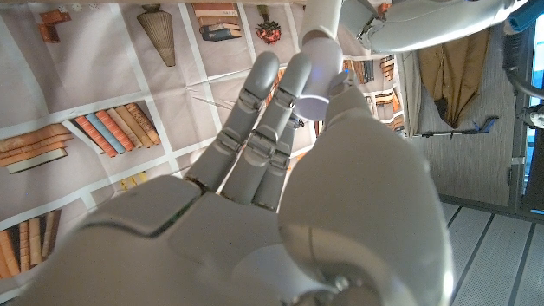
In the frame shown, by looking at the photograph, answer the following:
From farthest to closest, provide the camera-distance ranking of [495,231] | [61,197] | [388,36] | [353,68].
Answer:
1. [495,231]
2. [353,68]
3. [61,197]
4. [388,36]

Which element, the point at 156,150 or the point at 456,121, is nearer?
the point at 156,150

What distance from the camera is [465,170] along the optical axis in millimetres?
1573

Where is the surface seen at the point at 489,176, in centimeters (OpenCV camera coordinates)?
(172.3, 17.3, 147.1)

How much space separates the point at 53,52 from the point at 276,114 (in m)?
0.570

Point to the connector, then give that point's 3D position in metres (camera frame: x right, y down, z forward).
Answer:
[319, 61], at (0.031, -0.055, 0.128)

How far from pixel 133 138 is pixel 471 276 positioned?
1.905m

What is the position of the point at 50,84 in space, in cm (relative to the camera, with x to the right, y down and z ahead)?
(-45.7, -13.0, 41.6)

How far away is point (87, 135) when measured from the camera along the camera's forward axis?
0.452 metres

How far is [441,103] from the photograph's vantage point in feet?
4.953

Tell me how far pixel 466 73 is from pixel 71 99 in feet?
6.743

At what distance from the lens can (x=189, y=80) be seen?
544mm

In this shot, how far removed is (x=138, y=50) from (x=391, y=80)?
3.408 ft

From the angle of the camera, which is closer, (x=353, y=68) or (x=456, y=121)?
(x=353, y=68)

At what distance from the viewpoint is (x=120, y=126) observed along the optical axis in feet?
1.572

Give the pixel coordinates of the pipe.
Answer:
(321, 10)

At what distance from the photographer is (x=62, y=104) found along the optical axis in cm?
42.7

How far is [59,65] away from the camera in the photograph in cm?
42.0

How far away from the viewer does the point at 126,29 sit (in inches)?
18.52
